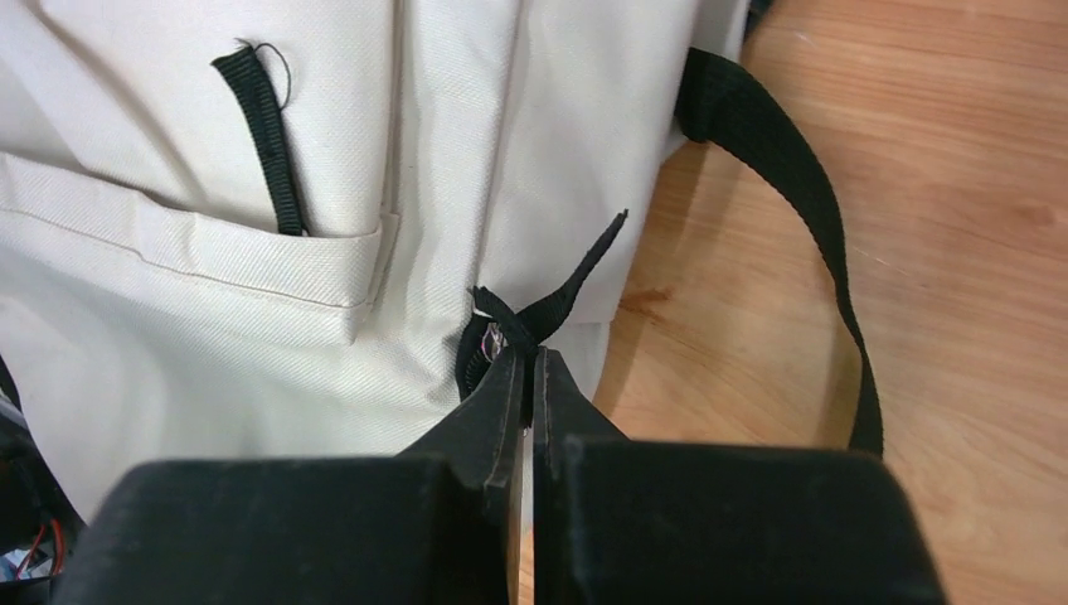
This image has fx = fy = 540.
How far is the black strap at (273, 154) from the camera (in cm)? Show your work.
Physical size ≈ 4.7 cm
Endpoints: (233, 53), (304, 231)
Size in pixels = sqrt((304 - 233)^2 + (231 - 53)^2) = 192 px
Distance from the camera = focal length * physical size / size in pixels = 540 * 4.7 / 192 = 13.2 cm
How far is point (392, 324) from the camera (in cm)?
16.4
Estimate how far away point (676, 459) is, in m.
0.03
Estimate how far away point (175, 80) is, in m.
0.15
